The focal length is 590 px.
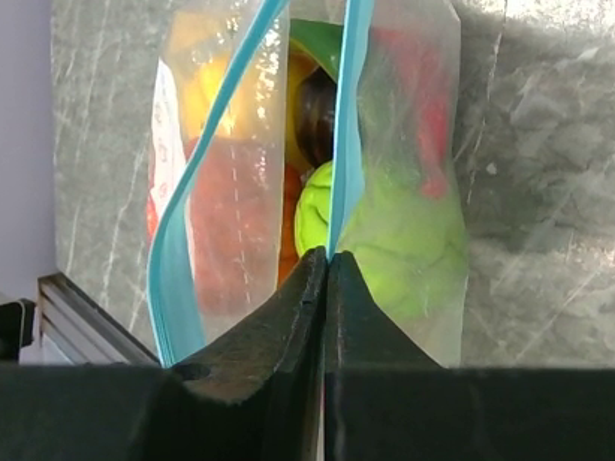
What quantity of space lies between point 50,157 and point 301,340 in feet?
2.154

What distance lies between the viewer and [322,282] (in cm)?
12.0

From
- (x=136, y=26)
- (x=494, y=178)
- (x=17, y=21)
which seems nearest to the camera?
(x=494, y=178)

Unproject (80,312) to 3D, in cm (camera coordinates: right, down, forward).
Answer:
(-24.4, 8.7, 65.7)

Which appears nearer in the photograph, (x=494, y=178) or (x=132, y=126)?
(x=494, y=178)

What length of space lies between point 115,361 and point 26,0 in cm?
37.6

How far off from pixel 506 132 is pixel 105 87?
39.7 centimetres

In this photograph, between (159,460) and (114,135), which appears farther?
(114,135)

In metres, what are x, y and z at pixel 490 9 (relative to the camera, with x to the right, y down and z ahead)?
(0.082, -0.099, 0.253)

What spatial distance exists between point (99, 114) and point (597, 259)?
0.458 metres

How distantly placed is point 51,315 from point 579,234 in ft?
2.117

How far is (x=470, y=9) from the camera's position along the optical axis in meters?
0.260

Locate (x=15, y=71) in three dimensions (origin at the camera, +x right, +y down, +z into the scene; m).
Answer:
(-0.303, -0.166, 0.620)

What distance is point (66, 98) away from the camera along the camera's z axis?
59.9 centimetres

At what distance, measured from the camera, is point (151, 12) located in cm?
45.8

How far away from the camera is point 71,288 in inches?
27.07

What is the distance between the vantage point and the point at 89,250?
62.1cm

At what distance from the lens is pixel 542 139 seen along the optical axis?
247mm

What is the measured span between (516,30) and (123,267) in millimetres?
435

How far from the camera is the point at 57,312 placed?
705 millimetres

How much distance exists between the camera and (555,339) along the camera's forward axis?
260mm

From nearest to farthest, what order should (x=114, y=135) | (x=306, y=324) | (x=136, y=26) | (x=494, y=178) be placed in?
(x=306, y=324) → (x=494, y=178) → (x=136, y=26) → (x=114, y=135)

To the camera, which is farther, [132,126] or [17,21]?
[17,21]
